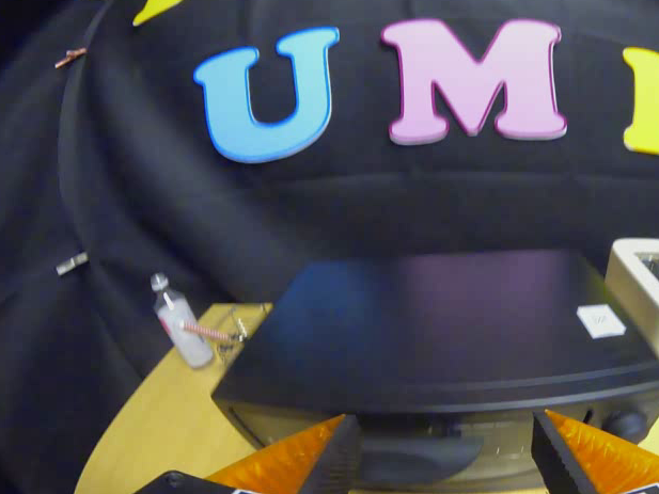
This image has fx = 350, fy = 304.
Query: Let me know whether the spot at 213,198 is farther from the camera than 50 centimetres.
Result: yes
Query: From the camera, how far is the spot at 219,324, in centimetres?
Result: 68 centimetres
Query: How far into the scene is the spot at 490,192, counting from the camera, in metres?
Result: 0.66 metres
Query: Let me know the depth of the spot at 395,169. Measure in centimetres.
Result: 70 centimetres
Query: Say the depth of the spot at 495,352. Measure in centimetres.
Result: 19 centimetres
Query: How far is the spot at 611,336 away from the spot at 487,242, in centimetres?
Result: 57 centimetres
